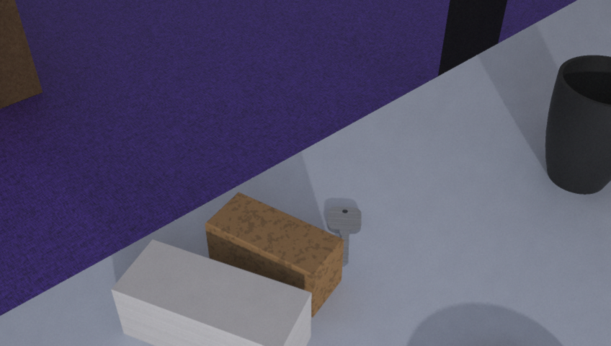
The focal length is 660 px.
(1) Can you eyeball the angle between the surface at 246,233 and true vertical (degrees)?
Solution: 90
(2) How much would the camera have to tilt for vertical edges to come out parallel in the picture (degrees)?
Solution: 40
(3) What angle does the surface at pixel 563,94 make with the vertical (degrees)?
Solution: 0
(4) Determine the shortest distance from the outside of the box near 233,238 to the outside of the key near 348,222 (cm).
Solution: 1
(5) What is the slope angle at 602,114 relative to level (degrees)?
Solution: 89
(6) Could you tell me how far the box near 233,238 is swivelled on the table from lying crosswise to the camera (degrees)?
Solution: 32
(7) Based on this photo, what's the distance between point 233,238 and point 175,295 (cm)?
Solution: 5
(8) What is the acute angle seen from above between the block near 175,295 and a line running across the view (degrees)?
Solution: 23
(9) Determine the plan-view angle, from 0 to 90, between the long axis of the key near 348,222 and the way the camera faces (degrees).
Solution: 4
